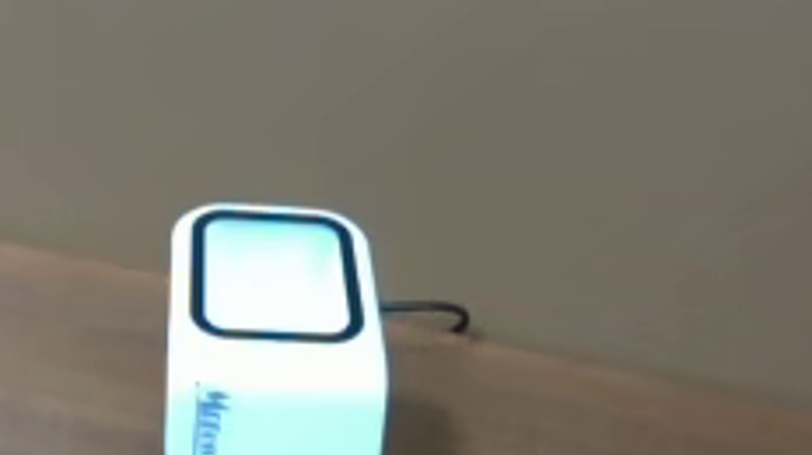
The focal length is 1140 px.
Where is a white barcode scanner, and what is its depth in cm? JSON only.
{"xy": [274, 414], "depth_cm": 45.5}
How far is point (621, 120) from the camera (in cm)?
57.2
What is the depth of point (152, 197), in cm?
67.1
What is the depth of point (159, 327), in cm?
61.7
